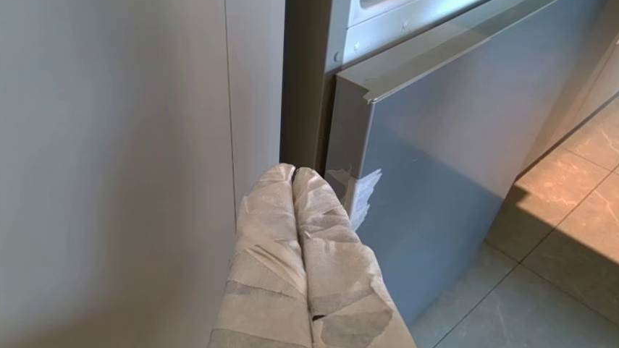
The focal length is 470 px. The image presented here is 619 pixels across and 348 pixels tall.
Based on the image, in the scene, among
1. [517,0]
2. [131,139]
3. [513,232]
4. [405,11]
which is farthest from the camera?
[513,232]

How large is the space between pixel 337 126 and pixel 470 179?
1.331 feet

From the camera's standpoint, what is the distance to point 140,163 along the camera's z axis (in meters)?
0.38

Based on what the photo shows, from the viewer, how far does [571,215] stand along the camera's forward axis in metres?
1.52

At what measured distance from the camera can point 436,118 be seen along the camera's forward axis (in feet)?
1.86

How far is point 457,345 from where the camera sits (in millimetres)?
1152

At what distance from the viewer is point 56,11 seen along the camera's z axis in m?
0.27

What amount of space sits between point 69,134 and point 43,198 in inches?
2.10

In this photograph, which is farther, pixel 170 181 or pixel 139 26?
pixel 170 181

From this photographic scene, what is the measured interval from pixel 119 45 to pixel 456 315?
1.12 metres

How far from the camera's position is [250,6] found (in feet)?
1.27

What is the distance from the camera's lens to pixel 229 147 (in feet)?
1.49

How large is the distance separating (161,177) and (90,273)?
10.8 centimetres

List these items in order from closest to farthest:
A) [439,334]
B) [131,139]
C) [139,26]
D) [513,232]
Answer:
1. [139,26]
2. [131,139]
3. [439,334]
4. [513,232]

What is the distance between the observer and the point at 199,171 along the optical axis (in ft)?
1.44

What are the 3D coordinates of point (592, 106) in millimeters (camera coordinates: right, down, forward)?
(953, -224, 1739)

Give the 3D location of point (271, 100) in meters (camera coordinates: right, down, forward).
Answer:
(-0.040, -0.072, 0.469)

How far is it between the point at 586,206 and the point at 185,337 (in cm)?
141.4

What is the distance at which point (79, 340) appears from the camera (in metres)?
0.43

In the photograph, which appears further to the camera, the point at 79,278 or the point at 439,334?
the point at 439,334

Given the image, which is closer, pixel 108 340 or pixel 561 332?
pixel 108 340

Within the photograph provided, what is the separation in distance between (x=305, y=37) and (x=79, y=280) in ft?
1.02

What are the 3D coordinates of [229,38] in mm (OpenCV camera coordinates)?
(-67, -110, 386)
